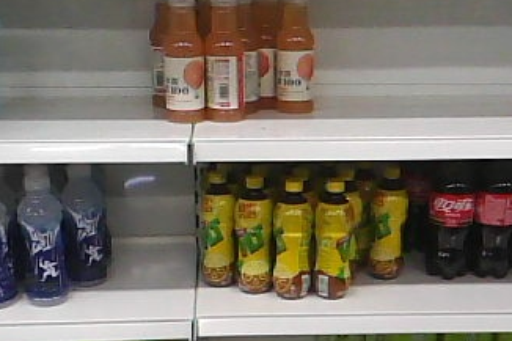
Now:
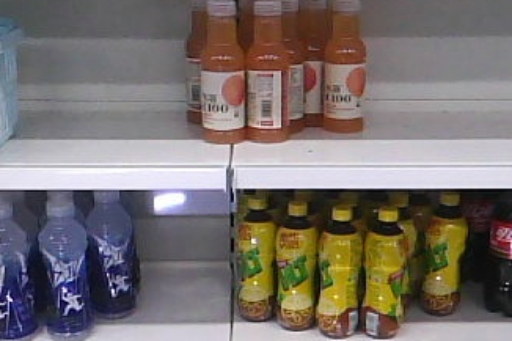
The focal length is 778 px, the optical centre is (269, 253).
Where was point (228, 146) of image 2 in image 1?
[190, 125]
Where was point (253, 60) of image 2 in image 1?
[211, 47]
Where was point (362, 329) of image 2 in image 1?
[314, 290]
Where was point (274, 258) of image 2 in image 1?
[233, 227]
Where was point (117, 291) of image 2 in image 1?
[90, 260]
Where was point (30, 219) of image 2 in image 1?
[9, 194]
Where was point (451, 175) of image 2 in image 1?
[392, 147]
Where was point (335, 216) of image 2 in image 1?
[288, 188]
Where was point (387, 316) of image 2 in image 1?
[336, 278]
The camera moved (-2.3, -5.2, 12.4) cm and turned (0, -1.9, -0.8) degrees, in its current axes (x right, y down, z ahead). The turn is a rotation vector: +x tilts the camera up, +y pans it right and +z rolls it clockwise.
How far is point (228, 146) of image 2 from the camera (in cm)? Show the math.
Same point in image 1: (190, 125)
Lens distortion: small
With the camera's turn undone = (190, 125) rotated by (0, 1.9, 0.8) degrees = (218, 124)
Shift in y = 124 - 146 = -22 px
Pixels from centre = 124 - 253 = -129 px
Depth = (focal length * move down - pixels from centre * move ahead) / shift = (778 * (-5.2) - (-129) * 12.4) / (-22) = (-4045.6 - (-1599.6)) / (-22) = -2446 / (-22) = 111.2 cm
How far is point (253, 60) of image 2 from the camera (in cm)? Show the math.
Same point in image 1: (211, 47)
Lens distortion: small
With the camera's turn undone = (211, 47) rotated by (0, 1.9, 0.8) degrees = (240, 47)
Shift in x = 240 - 253 = -13 px
Pixels from centre = 240 - 269 = -29 px
Depth = (focal length * move right - pixels from centre * move ahead) / shift = (778 * (-2.3) - (-29) * 12.4) / (-13) = (-1789.4 - (-359.6)) / (-13) = -1429.8 / (-13) = 110.0 cm
